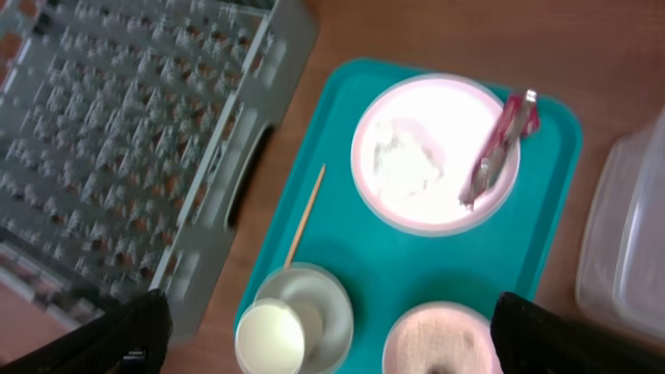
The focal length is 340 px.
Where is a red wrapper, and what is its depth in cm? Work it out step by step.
Position in the image: (499, 145)
Edges: (482, 194), (534, 92)
Span in pixels = sqrt((534 - 482)^2 + (194 - 92)^2) = 114 px
Physical span: about 11.8 cm
Depth = focal length * physical span / span in pixels = 340 * 11.8 / 114 = 35.2 cm
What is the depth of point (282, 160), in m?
0.47
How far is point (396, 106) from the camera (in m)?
0.41
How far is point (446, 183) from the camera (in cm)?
38.9
